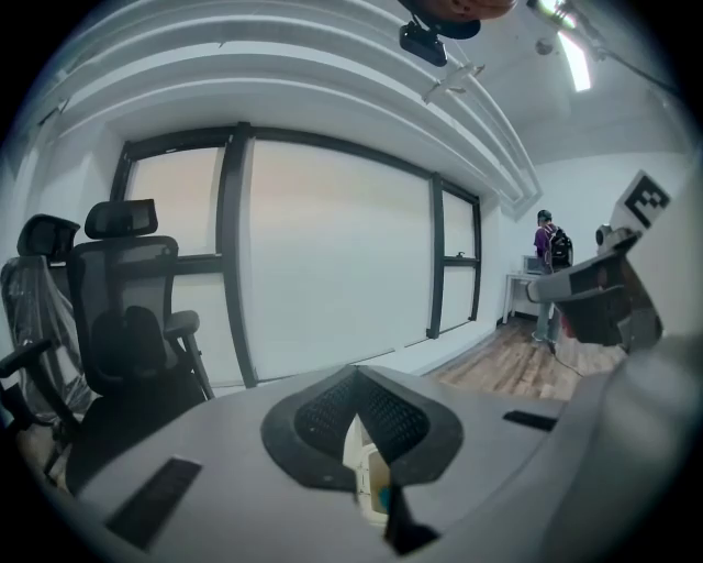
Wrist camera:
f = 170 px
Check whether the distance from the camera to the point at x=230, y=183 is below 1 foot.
no
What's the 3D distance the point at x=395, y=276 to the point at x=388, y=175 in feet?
I get 2.9 feet.
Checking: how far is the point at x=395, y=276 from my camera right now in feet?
4.5 feet or so.
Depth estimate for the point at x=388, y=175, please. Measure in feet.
The point at x=388, y=175 sits about 4.1 feet away.
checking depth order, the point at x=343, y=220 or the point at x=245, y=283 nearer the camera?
The point at x=245, y=283, by the look of it.
